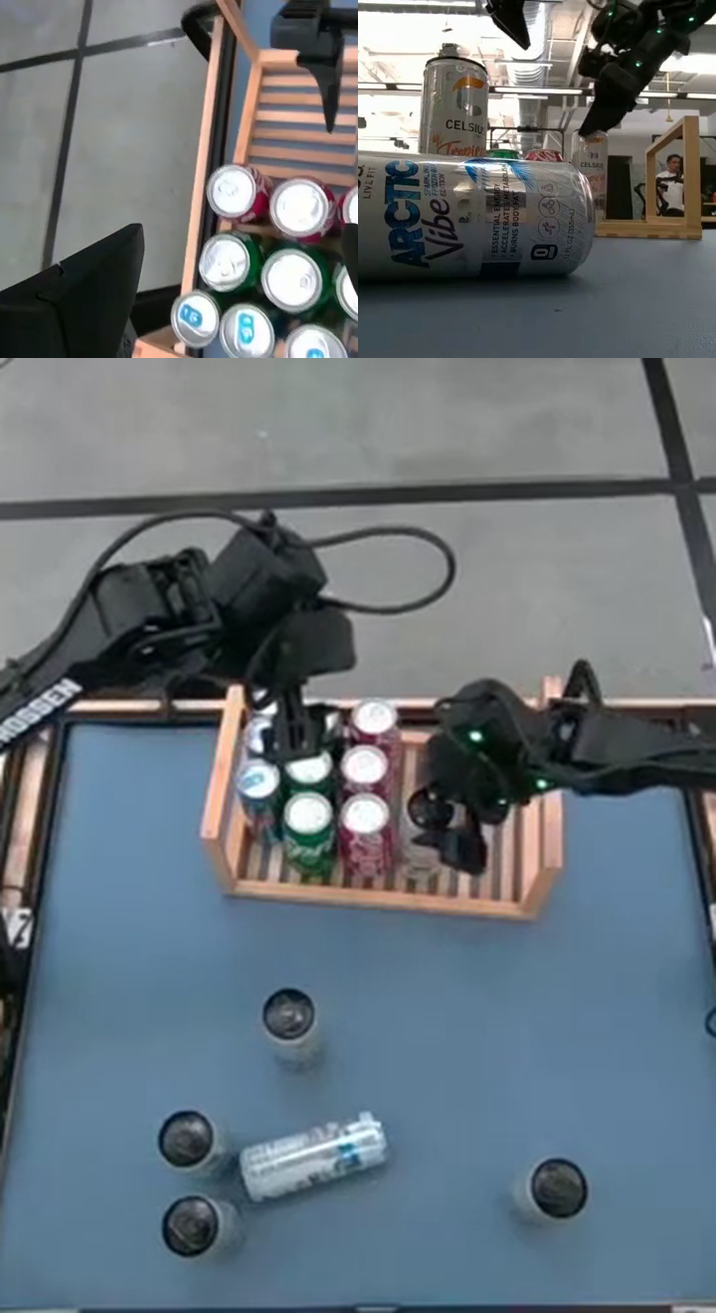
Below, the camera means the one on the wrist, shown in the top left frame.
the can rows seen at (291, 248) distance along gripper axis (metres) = 0.17
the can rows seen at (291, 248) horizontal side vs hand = right
